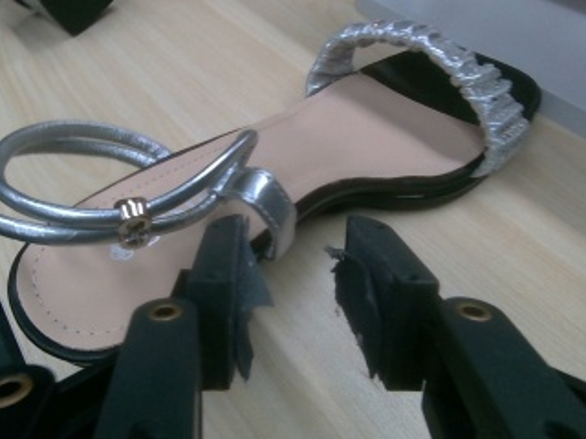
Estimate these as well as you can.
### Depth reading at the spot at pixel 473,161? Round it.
It's roughly 0.18 meters from the lens.

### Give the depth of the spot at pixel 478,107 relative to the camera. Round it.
Close to 0.17 meters.

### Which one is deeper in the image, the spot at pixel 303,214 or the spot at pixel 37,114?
The spot at pixel 37,114, it's more distant.

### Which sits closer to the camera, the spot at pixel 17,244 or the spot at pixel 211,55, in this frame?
The spot at pixel 17,244 is in front.

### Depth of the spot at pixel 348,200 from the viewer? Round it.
About 0.17 meters.

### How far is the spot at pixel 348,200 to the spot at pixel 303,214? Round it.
0.03 meters

